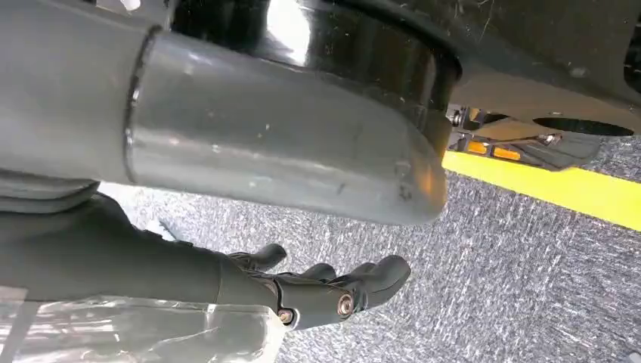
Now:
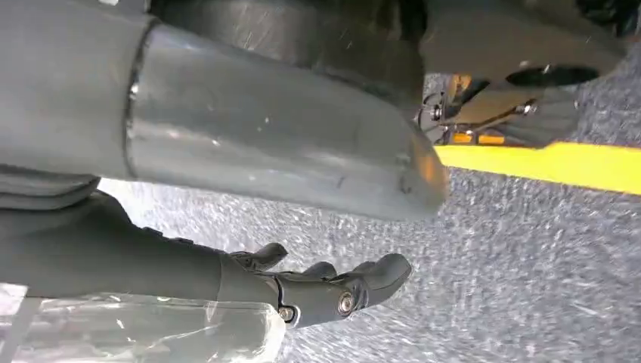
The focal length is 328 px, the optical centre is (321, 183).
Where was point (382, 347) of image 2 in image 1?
[366, 337]
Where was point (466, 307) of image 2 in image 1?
[452, 313]
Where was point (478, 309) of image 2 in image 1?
[464, 317]
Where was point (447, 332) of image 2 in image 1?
[430, 333]
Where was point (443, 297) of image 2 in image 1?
[432, 300]
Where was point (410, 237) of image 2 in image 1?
[408, 236]
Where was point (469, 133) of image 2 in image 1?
[485, 145]
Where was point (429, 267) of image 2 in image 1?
[423, 269]
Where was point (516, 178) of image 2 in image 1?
[525, 197]
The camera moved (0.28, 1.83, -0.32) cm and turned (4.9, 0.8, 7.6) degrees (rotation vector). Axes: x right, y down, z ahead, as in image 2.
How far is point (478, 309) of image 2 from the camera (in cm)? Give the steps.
In image 1: (464, 317)
Lens distortion: small
With the camera's turn undone = (464, 317) rotated by (-4.9, -0.8, -7.6) degrees = (483, 329)
Disparity in y = 329 - 309 = 20 px
Pixels from centre = 329 - 183 = 146 px
Depth = (focal length * move down - pixels from centre * move ahead) / disparity = (328 * 1.83 - 146 * (-0.32)) / 20 = (600.24 - (-46.72)) / 20 = 646.96 / 20 = 32.3 cm
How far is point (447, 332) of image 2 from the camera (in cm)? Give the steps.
In image 1: (430, 333)
Lens distortion: small
With the camera's turn undone = (430, 333) rotated by (-4.9, -0.8, -7.6) degrees = (451, 351)
Disparity in y = 351 - 332 = 19 px
Pixels from centre = 351 - 183 = 168 px
Depth = (focal length * move down - pixels from centre * move ahead) / disparity = (328 * 1.83 - 168 * (-0.32)) / 19 = (600.24 - (-53.76)) / 19 = 654 / 19 = 34.4 cm
